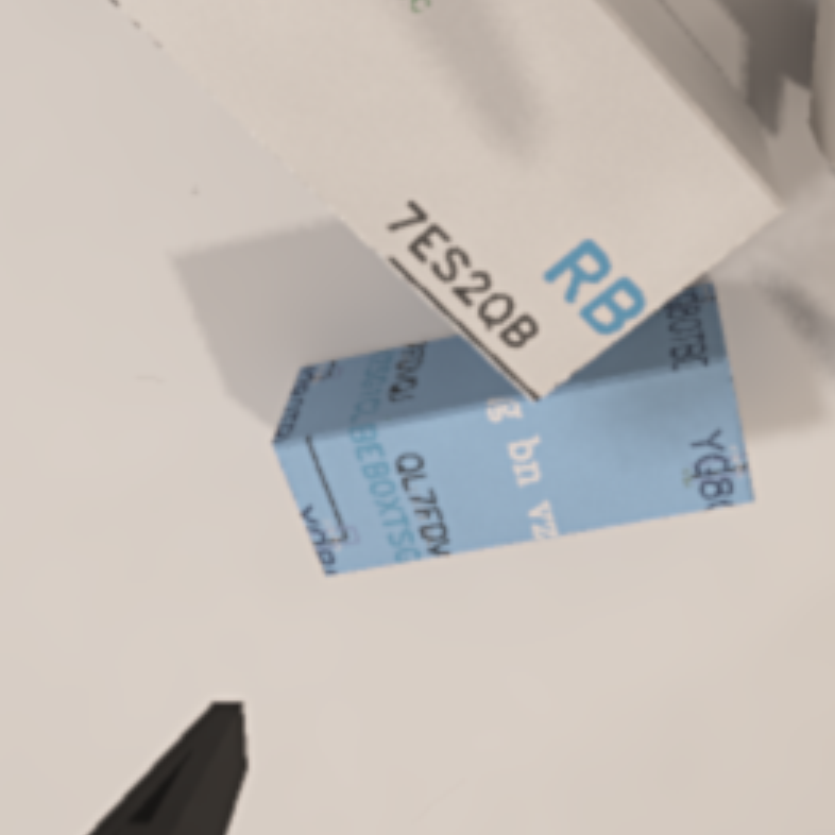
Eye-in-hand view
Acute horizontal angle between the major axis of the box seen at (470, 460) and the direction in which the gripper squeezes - 13°
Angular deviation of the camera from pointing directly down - 32°
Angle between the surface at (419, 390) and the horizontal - 90°
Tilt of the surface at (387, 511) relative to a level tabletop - 0°
